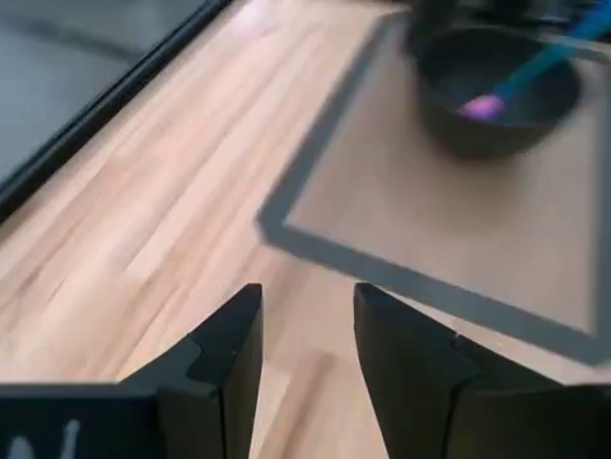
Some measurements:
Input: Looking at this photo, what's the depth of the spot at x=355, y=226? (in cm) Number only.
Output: 36.4
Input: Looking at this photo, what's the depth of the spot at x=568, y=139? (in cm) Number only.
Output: 44.0
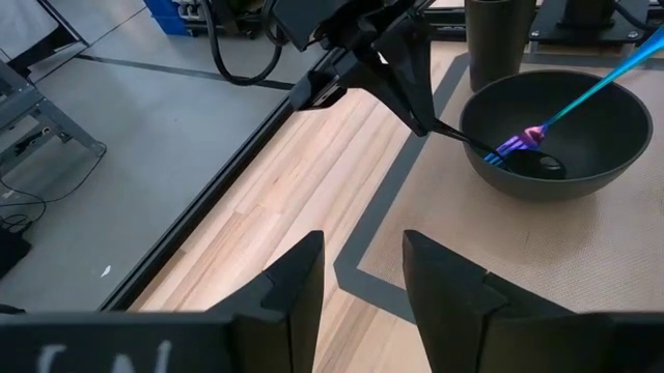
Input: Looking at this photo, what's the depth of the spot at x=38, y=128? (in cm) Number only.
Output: 224.4
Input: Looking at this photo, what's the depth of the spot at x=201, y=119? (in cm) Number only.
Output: 231.3
